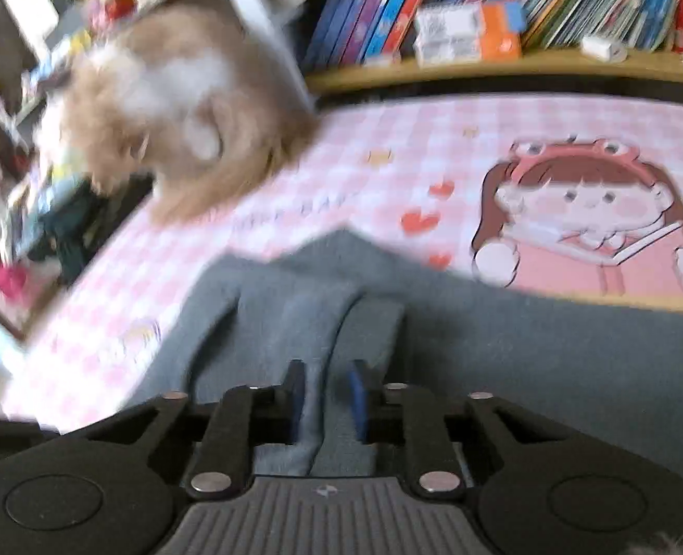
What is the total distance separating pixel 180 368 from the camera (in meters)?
0.198

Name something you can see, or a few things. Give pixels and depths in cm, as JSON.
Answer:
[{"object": "cat", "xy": [170, 102], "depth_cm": 40.3}, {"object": "grey garment", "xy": [520, 347], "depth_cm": 19.0}]

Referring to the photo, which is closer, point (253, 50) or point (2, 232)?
point (253, 50)

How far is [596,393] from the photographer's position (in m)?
0.160

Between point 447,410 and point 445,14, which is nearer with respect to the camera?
point 447,410

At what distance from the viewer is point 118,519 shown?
0.136ft

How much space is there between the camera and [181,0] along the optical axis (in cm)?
53.8

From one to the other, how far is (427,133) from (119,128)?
37.0 cm

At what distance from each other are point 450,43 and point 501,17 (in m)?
0.083

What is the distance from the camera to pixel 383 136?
0.445 meters

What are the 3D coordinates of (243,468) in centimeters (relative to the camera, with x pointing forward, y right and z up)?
(5.9, -1.6, -3.3)

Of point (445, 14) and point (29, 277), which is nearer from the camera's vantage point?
point (445, 14)

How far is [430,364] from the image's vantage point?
7.75 inches

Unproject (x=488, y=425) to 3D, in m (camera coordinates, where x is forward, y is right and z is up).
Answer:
(0.073, 0.031, -0.031)

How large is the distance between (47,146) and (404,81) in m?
0.670

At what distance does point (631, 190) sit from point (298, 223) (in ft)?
1.033

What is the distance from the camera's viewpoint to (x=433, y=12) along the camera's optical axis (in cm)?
41.2

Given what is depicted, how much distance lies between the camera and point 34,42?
0.874 metres
